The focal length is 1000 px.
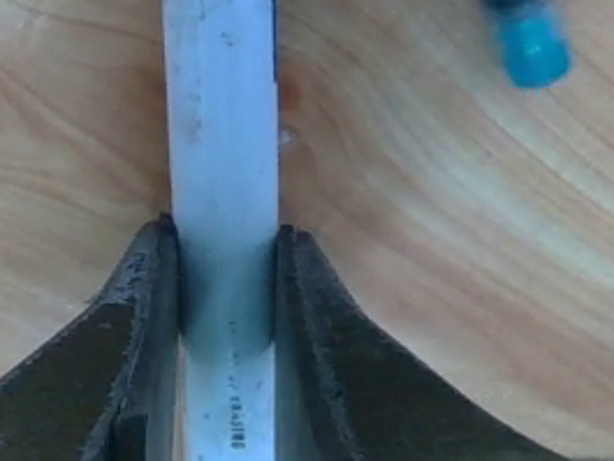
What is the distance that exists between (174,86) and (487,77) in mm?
49

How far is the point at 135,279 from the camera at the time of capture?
118mm

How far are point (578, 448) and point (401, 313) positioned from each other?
0.046 meters

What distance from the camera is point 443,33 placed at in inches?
5.74

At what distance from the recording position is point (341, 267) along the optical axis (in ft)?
0.525

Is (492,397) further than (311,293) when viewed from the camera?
Yes

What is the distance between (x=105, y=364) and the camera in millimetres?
94

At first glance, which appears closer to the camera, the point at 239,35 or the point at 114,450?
the point at 114,450

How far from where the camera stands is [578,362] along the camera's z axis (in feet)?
0.582

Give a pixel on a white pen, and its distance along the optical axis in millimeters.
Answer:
(221, 35), 124 millimeters

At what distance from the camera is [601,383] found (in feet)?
0.592

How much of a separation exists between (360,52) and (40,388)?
0.249 ft

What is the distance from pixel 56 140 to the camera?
0.141 meters

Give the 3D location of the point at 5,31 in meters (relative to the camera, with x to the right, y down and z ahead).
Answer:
(-0.041, -0.027, 0.133)

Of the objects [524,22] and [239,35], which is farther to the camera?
[524,22]

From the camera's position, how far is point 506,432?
83 mm

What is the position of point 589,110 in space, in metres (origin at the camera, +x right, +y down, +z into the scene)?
(0.043, -0.019, 0.156)
